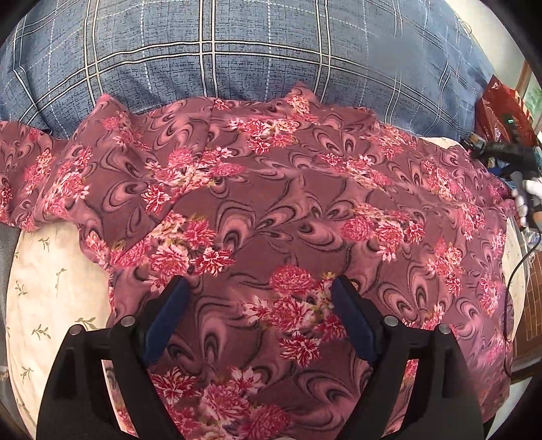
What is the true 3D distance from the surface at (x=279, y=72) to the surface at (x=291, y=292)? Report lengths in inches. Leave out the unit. 10.3
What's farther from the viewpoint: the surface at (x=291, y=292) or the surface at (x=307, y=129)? surface at (x=307, y=129)
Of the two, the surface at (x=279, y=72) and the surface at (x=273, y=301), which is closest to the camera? surface at (x=273, y=301)
